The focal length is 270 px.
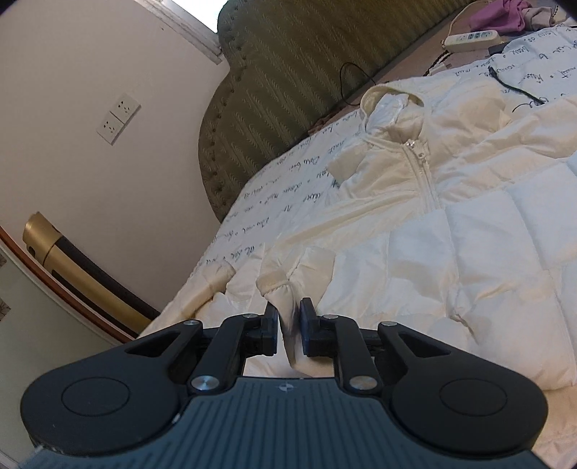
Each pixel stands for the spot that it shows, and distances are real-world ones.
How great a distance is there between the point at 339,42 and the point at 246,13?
32.0 cm

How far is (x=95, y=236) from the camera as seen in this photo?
814mm

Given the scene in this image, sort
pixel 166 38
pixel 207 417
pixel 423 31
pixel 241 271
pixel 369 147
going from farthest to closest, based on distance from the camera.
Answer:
pixel 423 31 → pixel 166 38 → pixel 241 271 → pixel 369 147 → pixel 207 417

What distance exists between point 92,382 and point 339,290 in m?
0.164

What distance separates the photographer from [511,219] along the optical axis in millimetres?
126

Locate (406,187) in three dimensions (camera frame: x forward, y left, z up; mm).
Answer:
(217, -106, 49)

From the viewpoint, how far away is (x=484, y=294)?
4.65 inches

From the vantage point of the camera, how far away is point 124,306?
2.374 ft

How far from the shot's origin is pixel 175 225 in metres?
0.871

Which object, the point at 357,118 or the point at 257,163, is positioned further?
the point at 257,163

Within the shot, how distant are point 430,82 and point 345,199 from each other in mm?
221

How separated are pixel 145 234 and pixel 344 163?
0.797 metres

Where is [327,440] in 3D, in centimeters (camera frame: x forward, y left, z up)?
(4.0, -0.8, -3.7)

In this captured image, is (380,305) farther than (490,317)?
Yes

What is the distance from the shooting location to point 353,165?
0.911 feet

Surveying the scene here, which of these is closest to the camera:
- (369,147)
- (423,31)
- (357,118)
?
(369,147)

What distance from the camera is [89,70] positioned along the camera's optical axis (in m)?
0.601

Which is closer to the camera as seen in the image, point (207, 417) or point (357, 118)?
point (207, 417)

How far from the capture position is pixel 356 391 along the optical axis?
5.5cm

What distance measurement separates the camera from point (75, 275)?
64.3 cm

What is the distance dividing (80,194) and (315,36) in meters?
0.972

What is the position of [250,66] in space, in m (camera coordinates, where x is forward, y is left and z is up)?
(0.696, 0.108, 0.543)

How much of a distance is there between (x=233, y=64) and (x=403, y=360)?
34.74 inches
